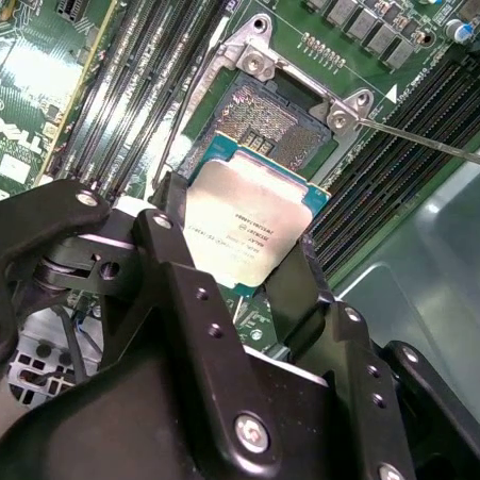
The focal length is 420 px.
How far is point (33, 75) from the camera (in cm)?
18.2
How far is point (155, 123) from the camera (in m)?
0.192
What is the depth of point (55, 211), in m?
0.094
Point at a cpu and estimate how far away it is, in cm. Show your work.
Position in the image: (248, 218)
Edge pixels: (188, 188), (292, 247)
Apparent size = √((292 − 188)² + (247 − 188)²) = 120 px
True size ≈ 4.5 cm
Depth = focal length × true size ÷ apparent size = 420 × 4.5 ÷ 120 = 15.8 cm
